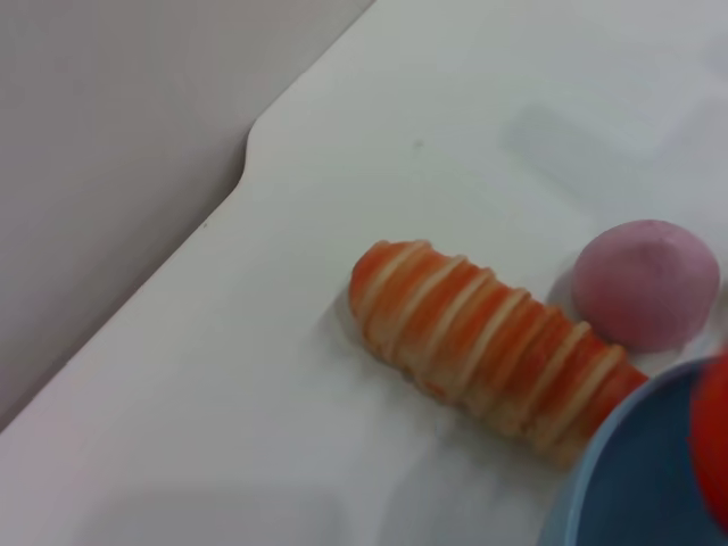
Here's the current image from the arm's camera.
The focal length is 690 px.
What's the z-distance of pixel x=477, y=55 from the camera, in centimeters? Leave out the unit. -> 48.1
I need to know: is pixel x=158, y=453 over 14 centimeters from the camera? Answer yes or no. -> yes
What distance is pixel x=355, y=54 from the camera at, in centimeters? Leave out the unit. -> 48.4
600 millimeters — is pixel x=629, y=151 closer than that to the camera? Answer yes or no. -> yes
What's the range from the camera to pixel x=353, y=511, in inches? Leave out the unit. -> 11.7
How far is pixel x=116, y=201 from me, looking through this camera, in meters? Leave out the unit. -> 0.362
